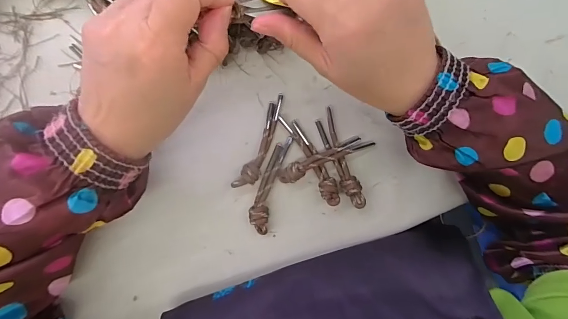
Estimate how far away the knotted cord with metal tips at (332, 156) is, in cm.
30.5
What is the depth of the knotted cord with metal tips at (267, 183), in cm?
30.5
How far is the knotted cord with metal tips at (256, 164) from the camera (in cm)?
30.4
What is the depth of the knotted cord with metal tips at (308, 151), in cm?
30.4
